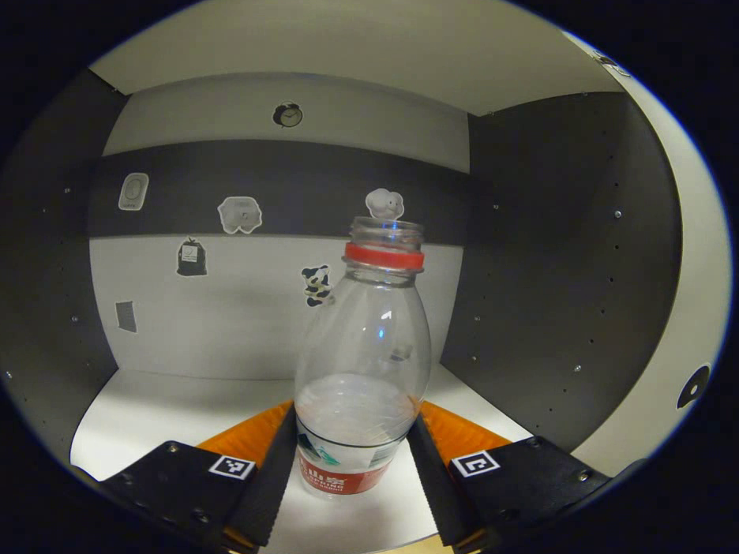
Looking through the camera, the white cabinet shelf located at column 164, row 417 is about 0.16 meters away.
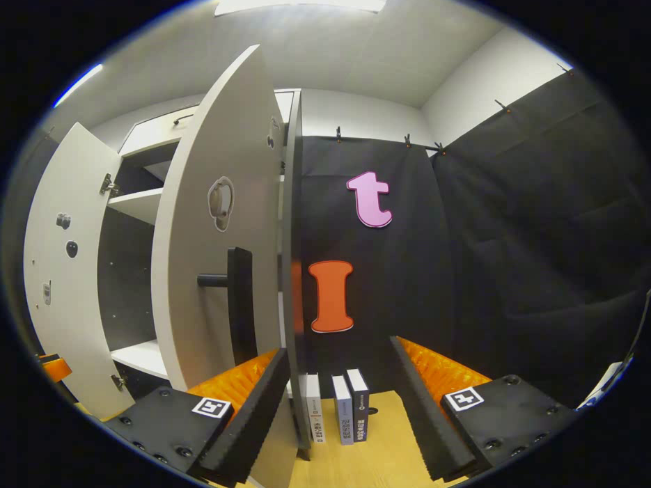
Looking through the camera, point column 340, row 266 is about 0.84 meters away.
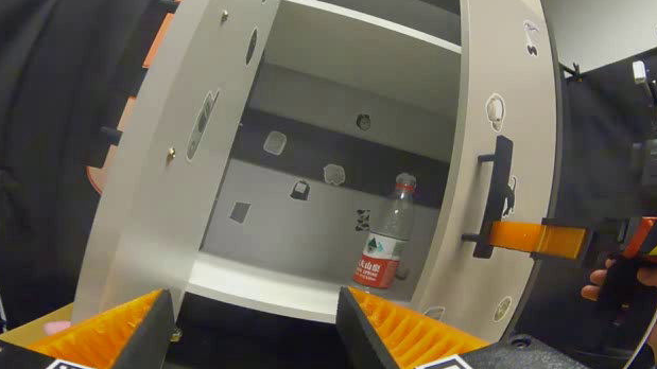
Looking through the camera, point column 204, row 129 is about 0.22 meters away.
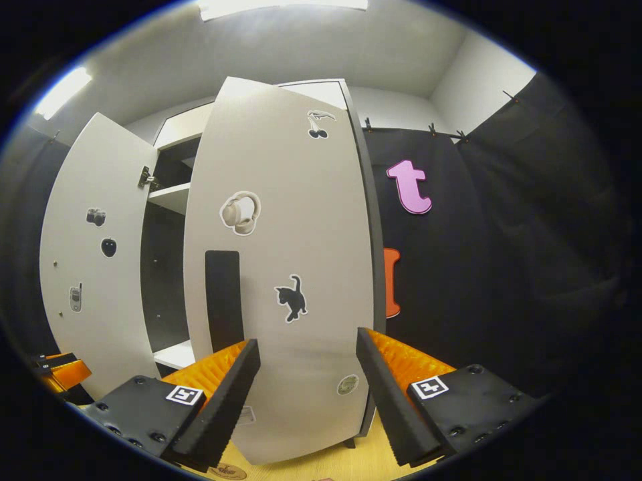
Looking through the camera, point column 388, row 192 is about 0.84 meters away.
